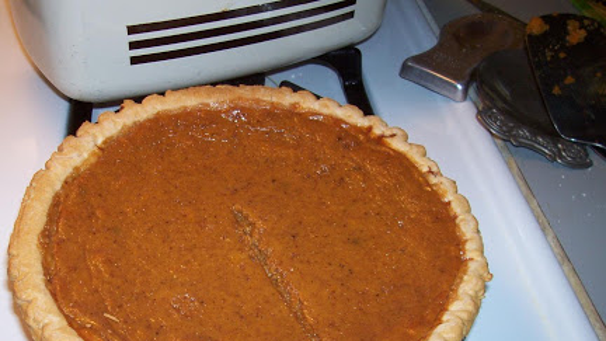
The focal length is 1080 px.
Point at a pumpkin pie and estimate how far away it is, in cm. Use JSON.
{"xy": [244, 264], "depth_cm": 57.4}
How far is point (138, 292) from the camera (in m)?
0.557
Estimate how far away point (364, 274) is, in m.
0.572
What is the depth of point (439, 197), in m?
0.603
